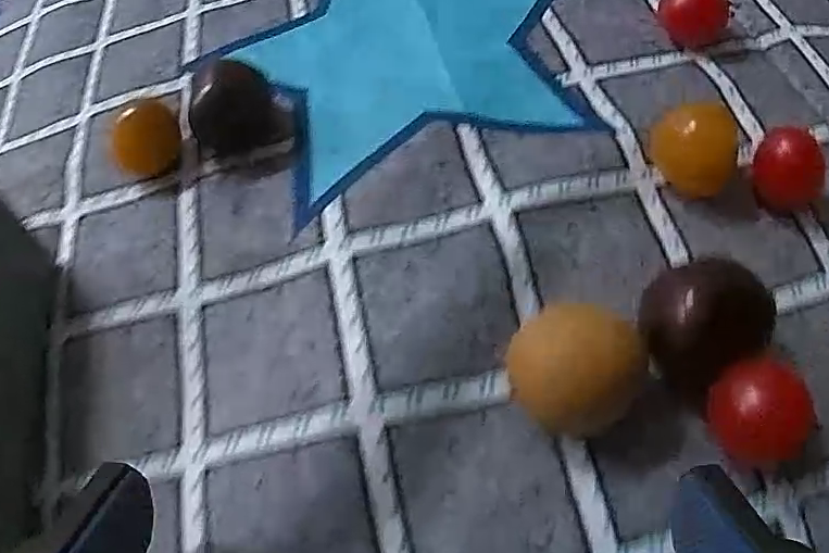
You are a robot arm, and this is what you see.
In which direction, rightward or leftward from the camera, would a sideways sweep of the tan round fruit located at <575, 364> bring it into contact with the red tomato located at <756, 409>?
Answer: Rightward.
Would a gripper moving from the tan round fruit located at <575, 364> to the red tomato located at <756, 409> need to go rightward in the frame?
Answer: Yes.
